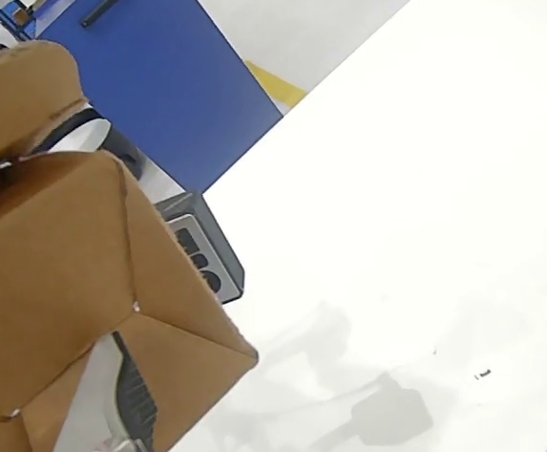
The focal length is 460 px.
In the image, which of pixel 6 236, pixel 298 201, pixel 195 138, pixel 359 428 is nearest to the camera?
pixel 6 236

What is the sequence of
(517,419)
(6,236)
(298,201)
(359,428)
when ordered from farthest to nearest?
(298,201) → (359,428) → (517,419) → (6,236)

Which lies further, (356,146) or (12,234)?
(356,146)

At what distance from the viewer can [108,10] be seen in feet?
4.315

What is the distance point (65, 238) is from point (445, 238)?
344 mm

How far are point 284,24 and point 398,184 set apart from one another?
2.602 metres

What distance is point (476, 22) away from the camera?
1.877ft

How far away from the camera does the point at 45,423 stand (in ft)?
0.408

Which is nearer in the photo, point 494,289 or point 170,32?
point 494,289

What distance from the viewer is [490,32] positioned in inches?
21.48

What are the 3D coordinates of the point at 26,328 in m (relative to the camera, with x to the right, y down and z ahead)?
(-0.060, 0.025, 0.119)

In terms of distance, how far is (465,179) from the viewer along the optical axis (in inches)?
16.73

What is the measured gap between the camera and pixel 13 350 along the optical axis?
0.117 m

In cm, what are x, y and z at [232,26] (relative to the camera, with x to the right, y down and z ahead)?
(-22.3, -129.3, 328.9)

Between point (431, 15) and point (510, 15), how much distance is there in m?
0.117

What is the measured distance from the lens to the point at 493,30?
0.546m

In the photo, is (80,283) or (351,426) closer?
(80,283)

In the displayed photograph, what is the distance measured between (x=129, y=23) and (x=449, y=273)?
1.235m

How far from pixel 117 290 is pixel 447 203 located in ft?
1.169

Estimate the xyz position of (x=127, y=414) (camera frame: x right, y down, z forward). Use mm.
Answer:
(-32, 41, 101)

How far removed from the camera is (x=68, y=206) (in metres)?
0.121

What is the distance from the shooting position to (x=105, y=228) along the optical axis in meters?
0.128

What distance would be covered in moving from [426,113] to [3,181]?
18.67 inches
